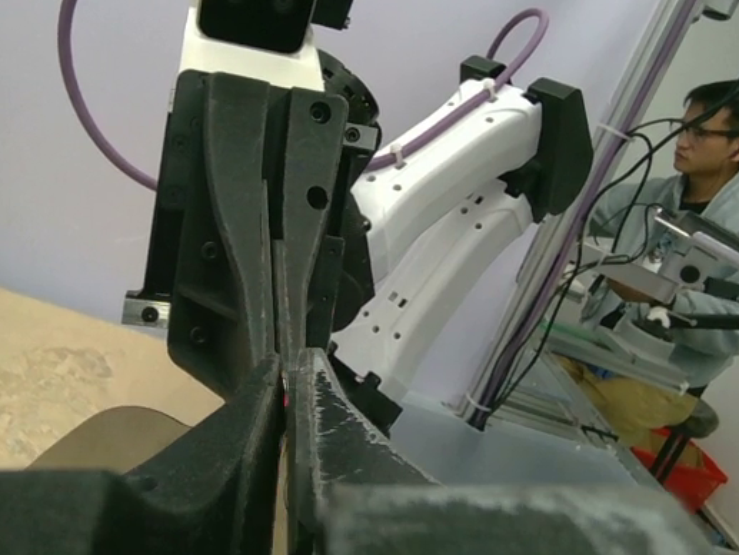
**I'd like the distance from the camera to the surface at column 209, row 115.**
0.198 m

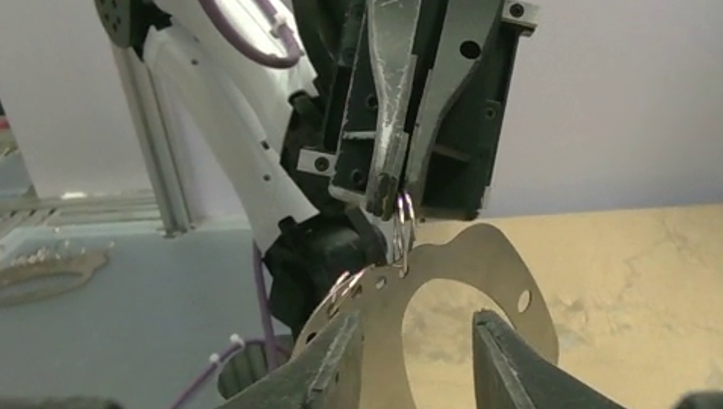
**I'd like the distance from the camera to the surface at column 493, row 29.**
0.246 m

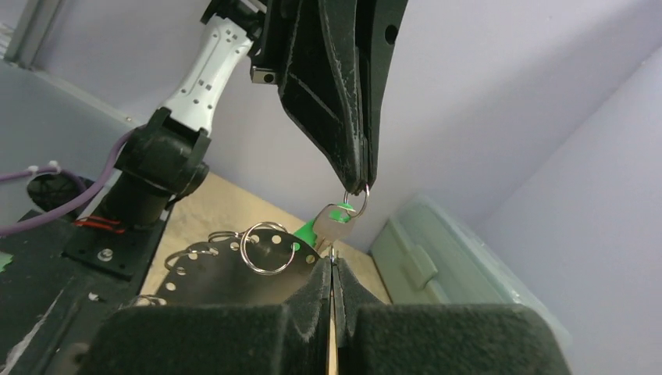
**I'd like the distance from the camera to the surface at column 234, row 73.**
0.651 m

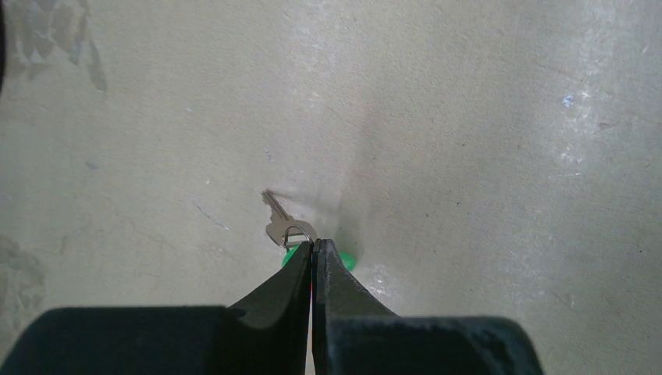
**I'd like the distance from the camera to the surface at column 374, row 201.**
0.183 m

